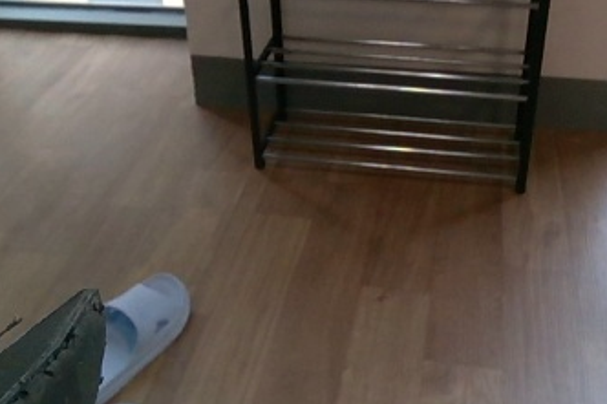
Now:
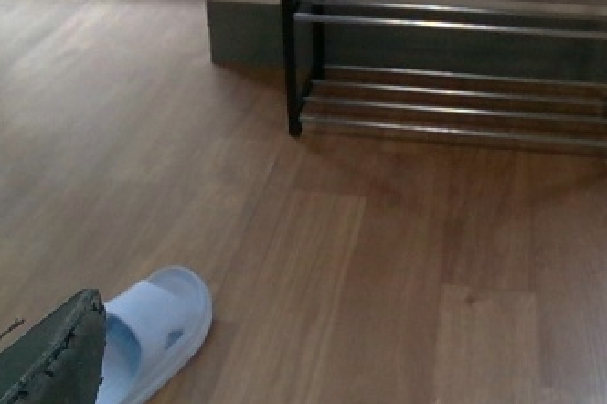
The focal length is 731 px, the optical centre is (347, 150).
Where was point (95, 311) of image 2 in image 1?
on the gripper
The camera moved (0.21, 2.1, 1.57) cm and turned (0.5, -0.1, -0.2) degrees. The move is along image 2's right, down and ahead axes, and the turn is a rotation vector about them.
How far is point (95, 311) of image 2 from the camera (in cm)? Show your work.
In image 1: it moves with the camera, so can't triangulate
Depth by eye ≈ 9.4 cm
